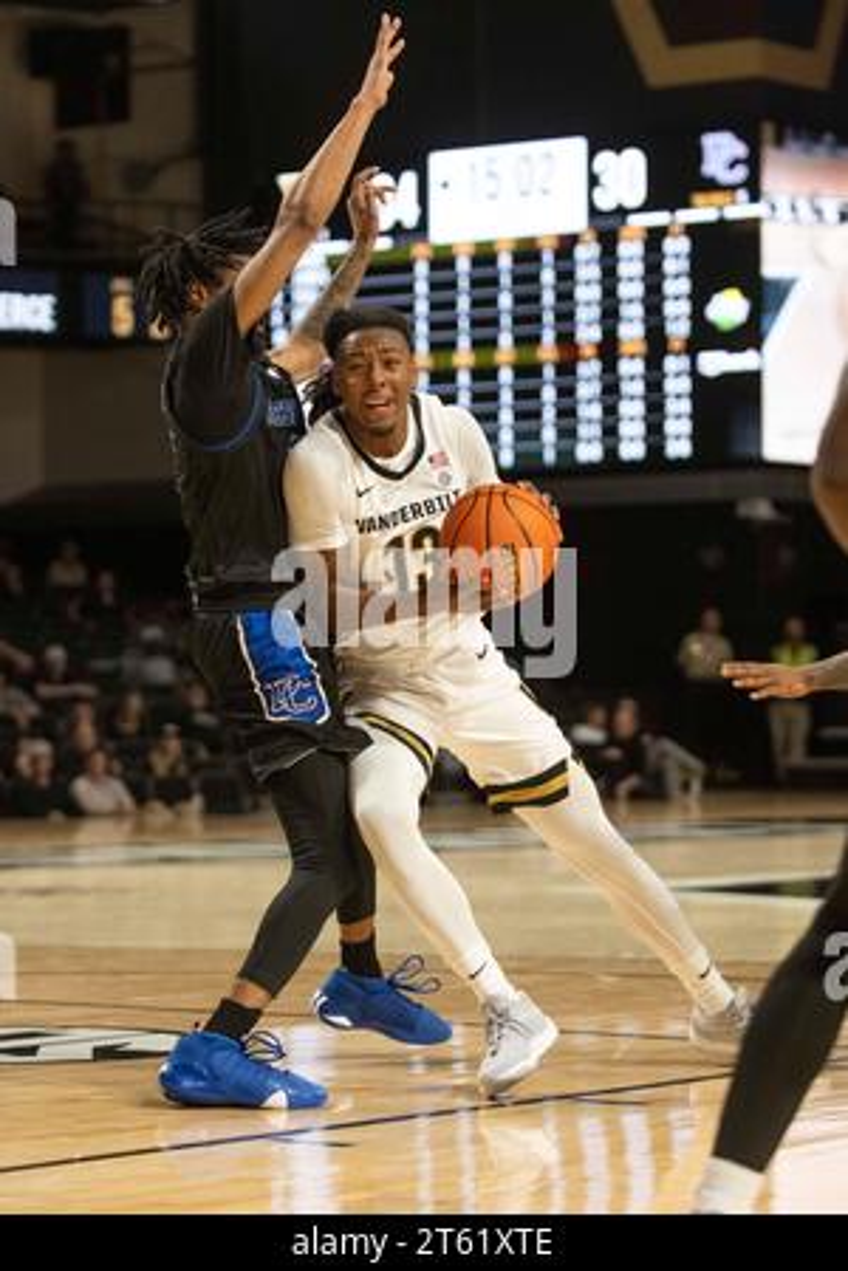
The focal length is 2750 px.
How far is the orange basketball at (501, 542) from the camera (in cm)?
630.5
